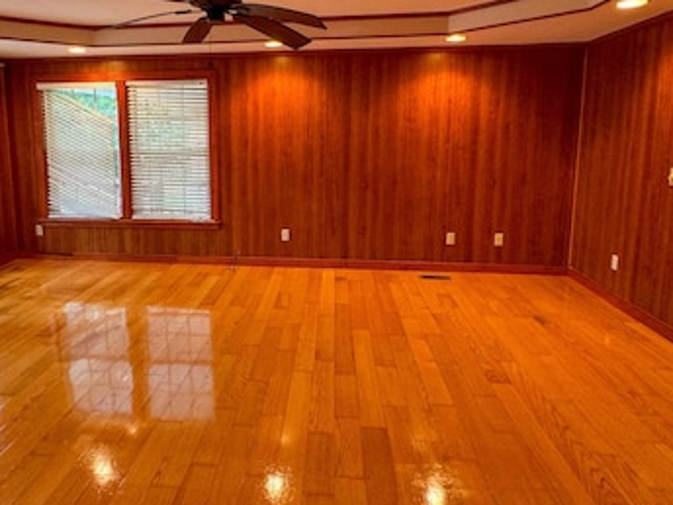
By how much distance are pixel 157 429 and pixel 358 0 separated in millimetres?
3162

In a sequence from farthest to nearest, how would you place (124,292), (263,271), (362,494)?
1. (263,271)
2. (124,292)
3. (362,494)

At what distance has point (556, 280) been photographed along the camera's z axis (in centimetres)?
522

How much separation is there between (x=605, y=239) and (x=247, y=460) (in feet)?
12.2

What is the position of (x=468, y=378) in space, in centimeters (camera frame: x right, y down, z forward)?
(72, 71, 320)

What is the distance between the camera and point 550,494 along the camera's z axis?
89.4 inches

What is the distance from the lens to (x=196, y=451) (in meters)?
2.33

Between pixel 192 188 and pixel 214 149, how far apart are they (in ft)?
1.61

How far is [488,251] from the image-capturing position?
17.6ft

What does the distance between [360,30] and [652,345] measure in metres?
3.13

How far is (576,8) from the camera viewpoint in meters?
3.49

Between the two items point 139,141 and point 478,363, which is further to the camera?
point 139,141

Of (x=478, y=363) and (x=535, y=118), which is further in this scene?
(x=535, y=118)

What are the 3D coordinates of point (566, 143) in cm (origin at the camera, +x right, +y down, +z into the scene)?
(210, -106, 510)

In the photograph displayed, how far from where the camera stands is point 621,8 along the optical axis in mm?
3496

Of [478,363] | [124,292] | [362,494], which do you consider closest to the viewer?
[362,494]

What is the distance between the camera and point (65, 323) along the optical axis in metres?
3.65

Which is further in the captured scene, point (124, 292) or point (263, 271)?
point (263, 271)

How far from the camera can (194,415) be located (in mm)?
2601

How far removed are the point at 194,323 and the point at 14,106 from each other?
137 inches

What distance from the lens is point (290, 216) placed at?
17.4 feet

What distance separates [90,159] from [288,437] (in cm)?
410

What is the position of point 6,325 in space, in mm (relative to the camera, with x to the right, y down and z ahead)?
(-2489, 547, 3550)
